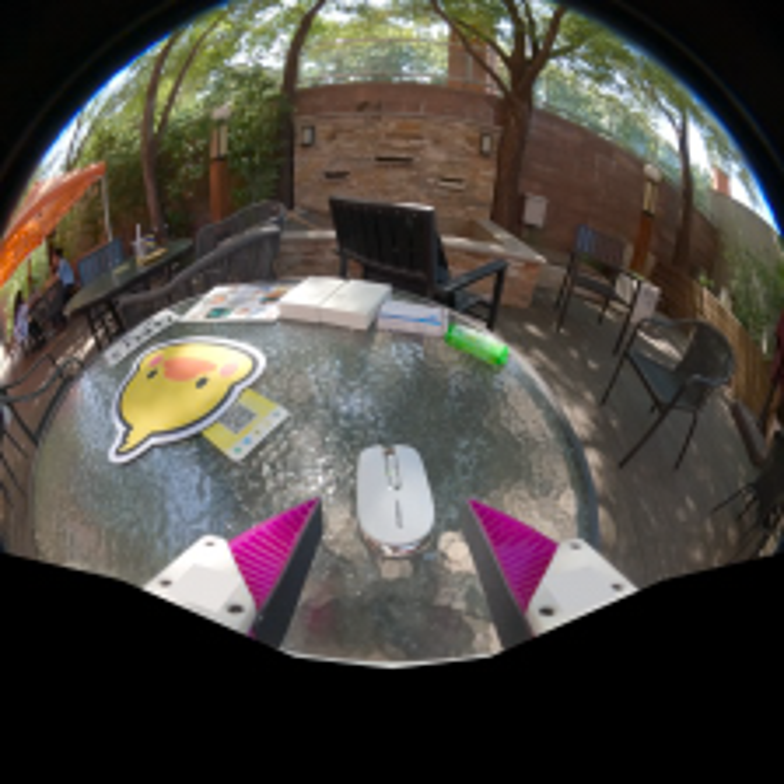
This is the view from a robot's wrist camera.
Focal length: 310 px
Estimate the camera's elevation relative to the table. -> roughly 22.5 cm
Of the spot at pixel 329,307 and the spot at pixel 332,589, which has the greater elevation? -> the spot at pixel 329,307
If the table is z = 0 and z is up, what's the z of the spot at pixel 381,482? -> roughly 1.7 cm
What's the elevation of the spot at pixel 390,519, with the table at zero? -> roughly 2.0 cm
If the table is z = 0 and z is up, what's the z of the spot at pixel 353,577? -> roughly 0.0 cm
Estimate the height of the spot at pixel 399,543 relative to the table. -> roughly 1.8 cm
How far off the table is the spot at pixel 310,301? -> roughly 2.8 cm
